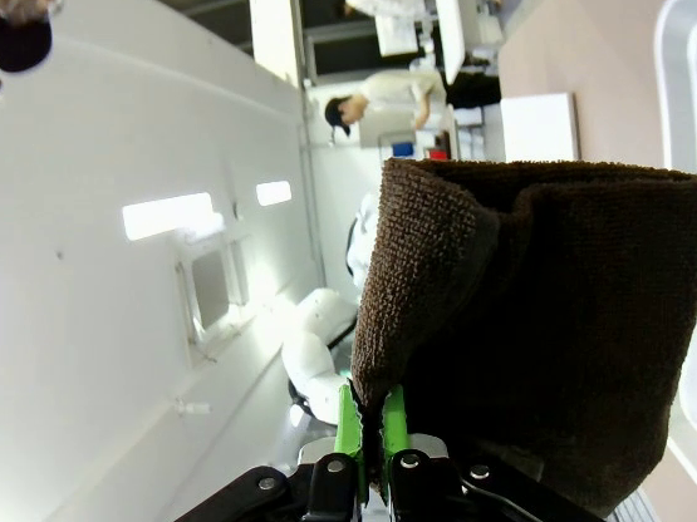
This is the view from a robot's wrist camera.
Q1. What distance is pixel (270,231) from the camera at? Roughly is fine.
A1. About 4.38 meters.

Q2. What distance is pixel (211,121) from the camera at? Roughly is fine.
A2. About 3.43 meters.

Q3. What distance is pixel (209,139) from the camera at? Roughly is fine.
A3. About 3.37 meters.

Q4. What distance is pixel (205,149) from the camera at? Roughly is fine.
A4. About 3.30 meters.

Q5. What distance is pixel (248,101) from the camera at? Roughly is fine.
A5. About 4.12 meters.

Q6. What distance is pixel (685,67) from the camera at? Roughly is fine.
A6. About 0.26 meters.

